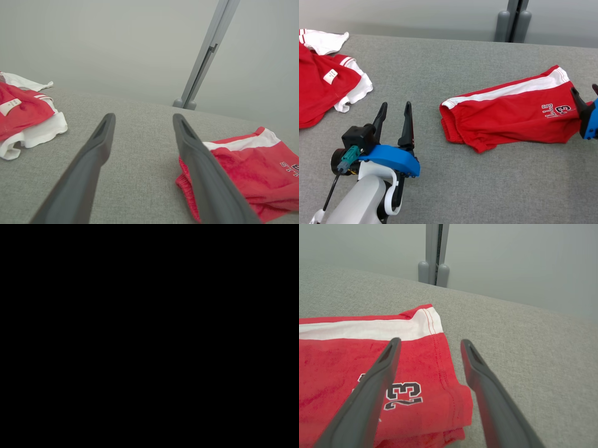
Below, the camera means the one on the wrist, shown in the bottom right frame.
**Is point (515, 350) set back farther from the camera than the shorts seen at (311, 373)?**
yep

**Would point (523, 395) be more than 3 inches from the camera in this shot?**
yep

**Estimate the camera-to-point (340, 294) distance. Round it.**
around 9 inches

